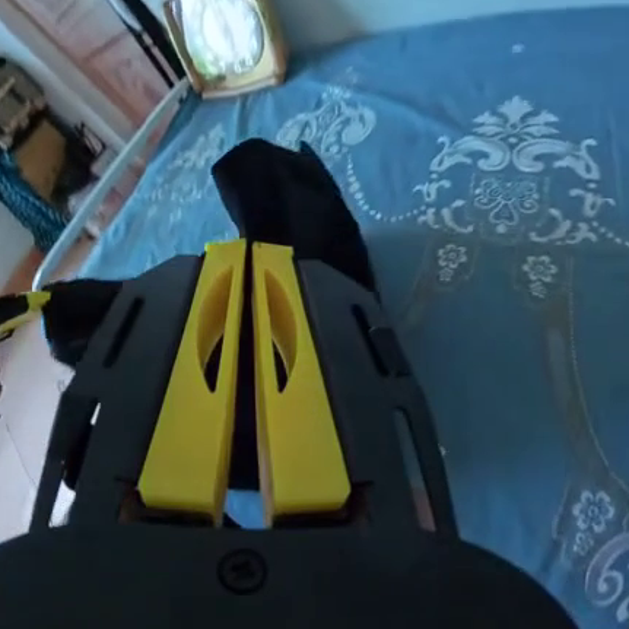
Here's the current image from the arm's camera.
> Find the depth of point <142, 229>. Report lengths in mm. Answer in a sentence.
I'd estimate 1032 mm.
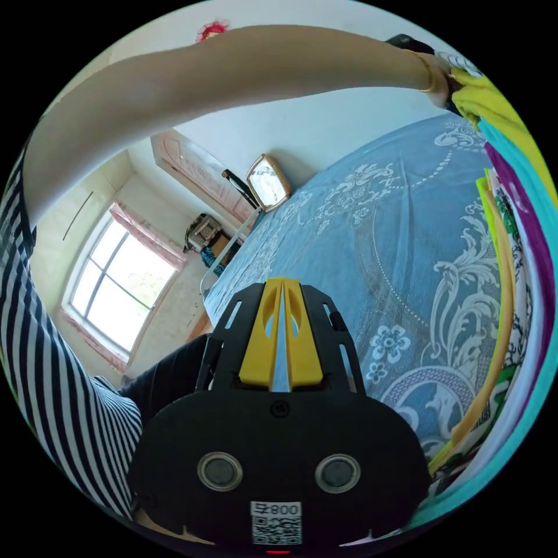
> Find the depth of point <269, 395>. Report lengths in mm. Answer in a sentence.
I'd estimate 48 mm.
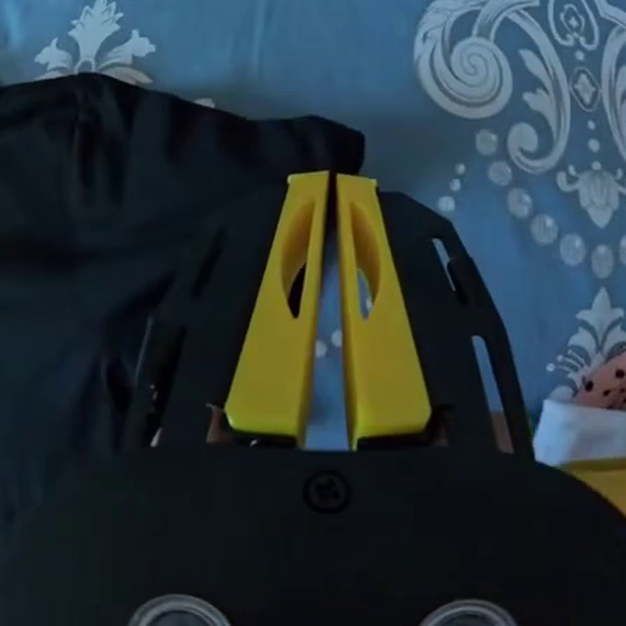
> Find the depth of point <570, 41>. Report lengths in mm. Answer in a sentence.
I'd estimate 214 mm.
